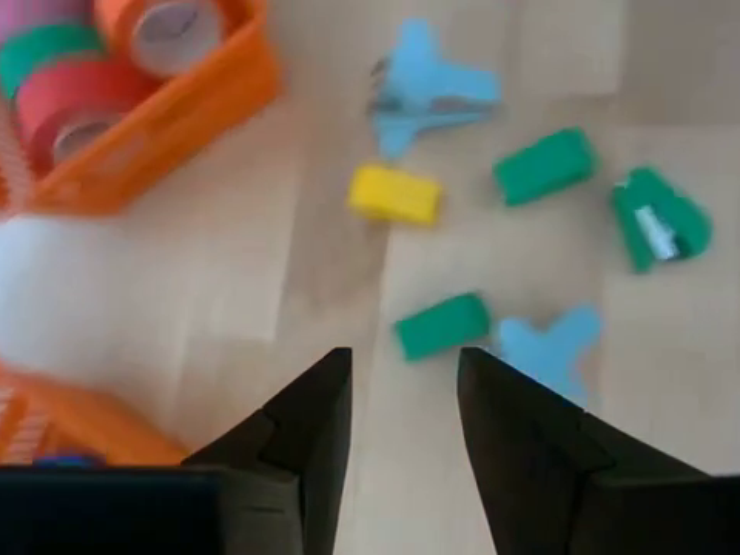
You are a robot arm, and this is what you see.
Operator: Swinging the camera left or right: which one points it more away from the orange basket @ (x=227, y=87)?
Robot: right
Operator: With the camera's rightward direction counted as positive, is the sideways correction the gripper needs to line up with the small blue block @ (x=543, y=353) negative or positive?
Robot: positive
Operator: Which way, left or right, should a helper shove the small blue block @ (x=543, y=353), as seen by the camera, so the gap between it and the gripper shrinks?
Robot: left
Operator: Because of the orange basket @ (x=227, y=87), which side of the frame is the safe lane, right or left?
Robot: right
